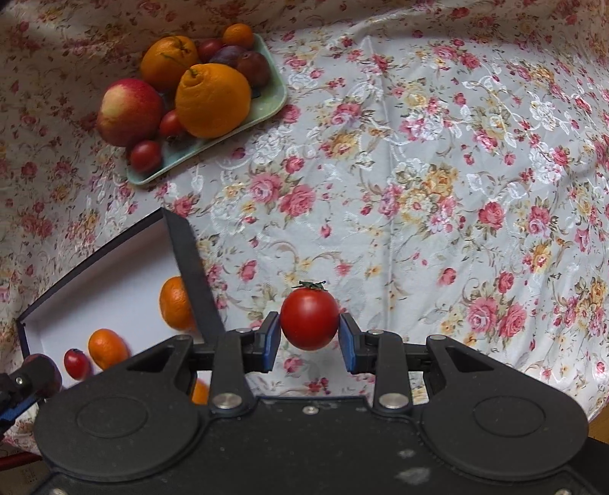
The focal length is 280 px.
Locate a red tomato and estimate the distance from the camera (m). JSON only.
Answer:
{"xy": [308, 318], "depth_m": 0.130}

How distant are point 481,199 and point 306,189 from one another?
0.458 feet

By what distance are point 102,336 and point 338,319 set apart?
208 millimetres

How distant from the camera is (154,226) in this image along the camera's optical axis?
0.201 metres

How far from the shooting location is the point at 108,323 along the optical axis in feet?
0.725

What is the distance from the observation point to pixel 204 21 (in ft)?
0.727

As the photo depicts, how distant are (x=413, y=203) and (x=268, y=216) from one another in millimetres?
110

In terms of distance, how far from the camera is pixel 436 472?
0.114 feet

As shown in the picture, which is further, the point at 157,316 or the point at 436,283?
the point at 157,316

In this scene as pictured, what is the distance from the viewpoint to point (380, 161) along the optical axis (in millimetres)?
210

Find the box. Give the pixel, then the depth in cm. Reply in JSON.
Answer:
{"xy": [190, 274], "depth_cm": 18.9}

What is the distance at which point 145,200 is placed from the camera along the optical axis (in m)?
0.243

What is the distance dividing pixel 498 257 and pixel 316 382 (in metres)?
0.166

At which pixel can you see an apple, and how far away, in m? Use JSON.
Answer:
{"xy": [129, 111], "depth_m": 0.197}

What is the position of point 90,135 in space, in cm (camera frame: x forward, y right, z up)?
(25.6, -28.1, 14.4)

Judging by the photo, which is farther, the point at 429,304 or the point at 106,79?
the point at 106,79

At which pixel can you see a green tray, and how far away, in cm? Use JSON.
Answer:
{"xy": [266, 102], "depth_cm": 23.7}

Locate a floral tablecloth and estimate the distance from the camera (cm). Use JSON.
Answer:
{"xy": [437, 190], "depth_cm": 20.1}

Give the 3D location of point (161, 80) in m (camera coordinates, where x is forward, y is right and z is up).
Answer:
(0.217, -0.151, 0.169)

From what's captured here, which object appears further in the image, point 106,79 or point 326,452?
point 106,79

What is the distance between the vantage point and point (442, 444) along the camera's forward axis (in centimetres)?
4.0

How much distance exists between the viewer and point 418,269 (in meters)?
0.193
